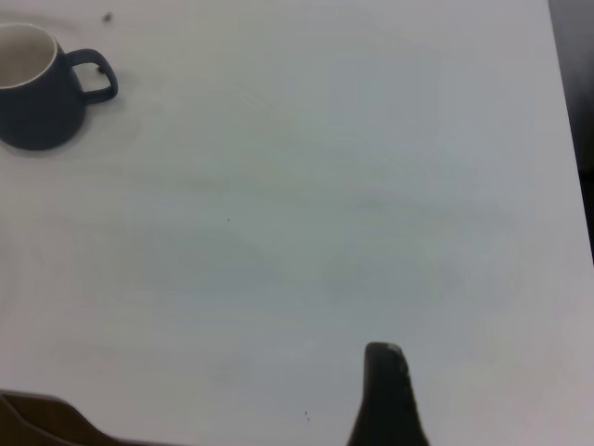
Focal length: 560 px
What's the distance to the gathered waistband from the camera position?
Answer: I can't find the gathered waistband in this picture.
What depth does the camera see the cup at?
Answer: 0.490 metres
